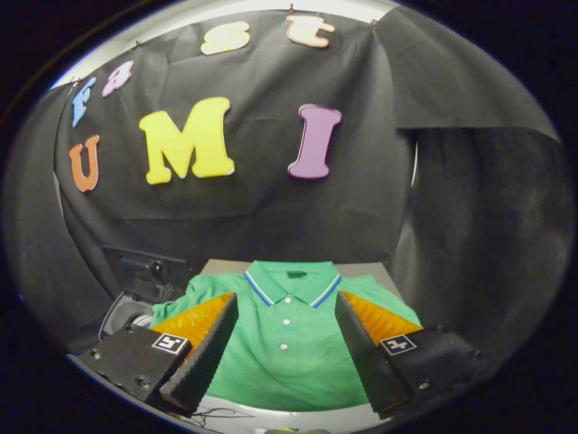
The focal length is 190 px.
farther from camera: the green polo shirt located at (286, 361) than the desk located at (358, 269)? no
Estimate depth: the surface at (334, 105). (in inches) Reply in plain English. Its depth is about 20.6 inches.
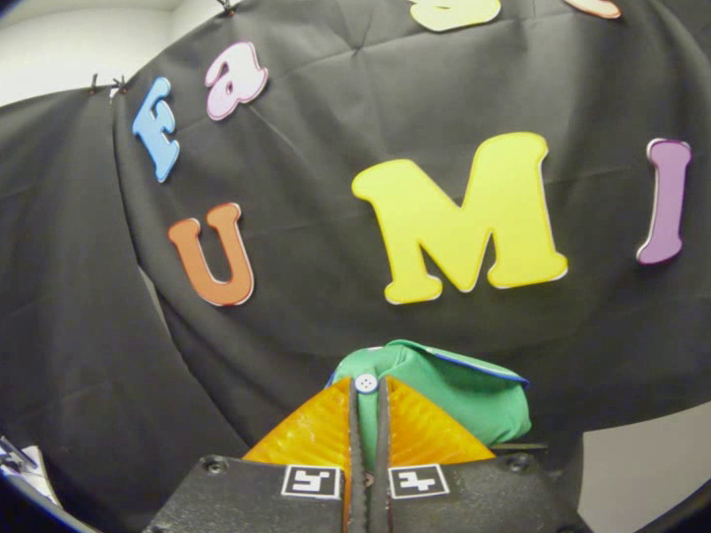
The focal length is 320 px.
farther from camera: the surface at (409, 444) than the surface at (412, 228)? no
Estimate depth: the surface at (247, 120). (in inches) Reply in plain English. Its depth is about 24.6 inches.
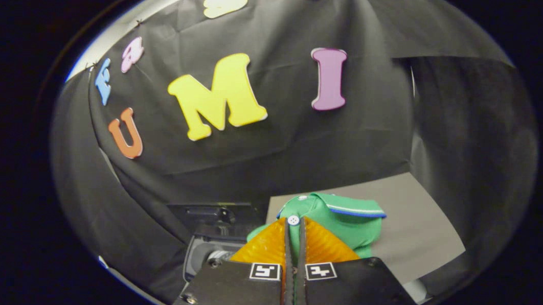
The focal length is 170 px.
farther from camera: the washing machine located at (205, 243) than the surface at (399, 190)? yes
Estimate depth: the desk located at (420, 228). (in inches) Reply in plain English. Its depth is about 6.6 inches.
